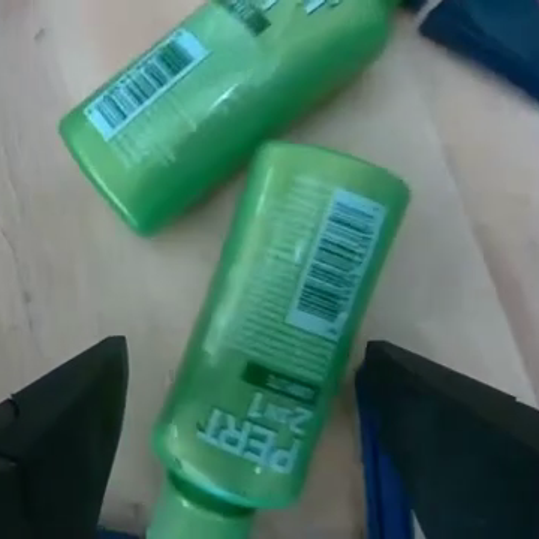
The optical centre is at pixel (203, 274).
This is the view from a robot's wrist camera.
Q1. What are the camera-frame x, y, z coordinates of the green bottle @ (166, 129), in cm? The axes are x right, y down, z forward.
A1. (-0.8, -3.4, 11.3)

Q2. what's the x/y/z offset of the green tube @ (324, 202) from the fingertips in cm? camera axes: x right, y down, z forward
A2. (1.5, -3.4, -0.8)

